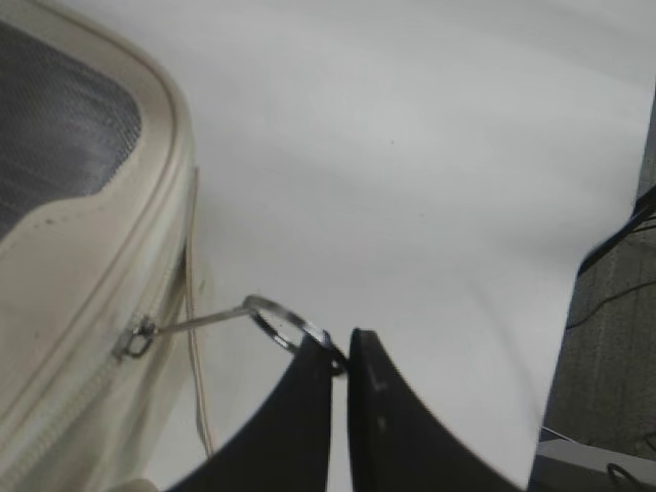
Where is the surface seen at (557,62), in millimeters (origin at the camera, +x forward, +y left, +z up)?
(365, -164, 120)

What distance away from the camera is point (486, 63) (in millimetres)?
357

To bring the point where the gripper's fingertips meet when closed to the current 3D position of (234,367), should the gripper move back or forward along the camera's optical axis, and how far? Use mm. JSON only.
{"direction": "forward", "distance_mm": 117}

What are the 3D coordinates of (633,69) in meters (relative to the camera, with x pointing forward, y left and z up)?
(0.369, -0.222, 0.116)

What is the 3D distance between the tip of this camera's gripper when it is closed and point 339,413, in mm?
128

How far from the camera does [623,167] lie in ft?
1.06

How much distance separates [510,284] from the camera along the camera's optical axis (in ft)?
0.90

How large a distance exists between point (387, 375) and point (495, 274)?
0.652 feet

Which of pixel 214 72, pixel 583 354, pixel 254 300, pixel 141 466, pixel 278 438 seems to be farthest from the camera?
pixel 583 354

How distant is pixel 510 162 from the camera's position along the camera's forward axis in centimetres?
31.6

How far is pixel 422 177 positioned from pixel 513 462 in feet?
0.52

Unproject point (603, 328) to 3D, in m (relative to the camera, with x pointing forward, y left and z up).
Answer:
(0.976, -0.528, -0.190)

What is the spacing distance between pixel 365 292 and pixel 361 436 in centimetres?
17.7

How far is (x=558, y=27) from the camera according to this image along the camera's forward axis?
38.3cm

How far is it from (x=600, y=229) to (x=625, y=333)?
0.82 meters

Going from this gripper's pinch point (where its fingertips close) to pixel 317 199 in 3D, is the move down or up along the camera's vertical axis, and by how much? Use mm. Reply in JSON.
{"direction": "up", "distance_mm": 49}

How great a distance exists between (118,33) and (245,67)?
0.287 ft

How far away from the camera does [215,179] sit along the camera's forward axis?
288mm

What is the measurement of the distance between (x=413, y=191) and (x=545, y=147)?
0.320 feet

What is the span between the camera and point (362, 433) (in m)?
0.09

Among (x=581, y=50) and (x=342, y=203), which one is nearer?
(x=342, y=203)

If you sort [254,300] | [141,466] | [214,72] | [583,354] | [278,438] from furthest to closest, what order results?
[583,354], [214,72], [254,300], [141,466], [278,438]

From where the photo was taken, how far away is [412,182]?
30.1 cm

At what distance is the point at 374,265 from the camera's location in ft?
0.89

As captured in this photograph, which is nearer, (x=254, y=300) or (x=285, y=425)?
(x=285, y=425)

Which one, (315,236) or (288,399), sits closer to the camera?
(288,399)

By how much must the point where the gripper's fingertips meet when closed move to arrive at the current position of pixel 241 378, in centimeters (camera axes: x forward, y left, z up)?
(11.5, 4.3, -3.8)
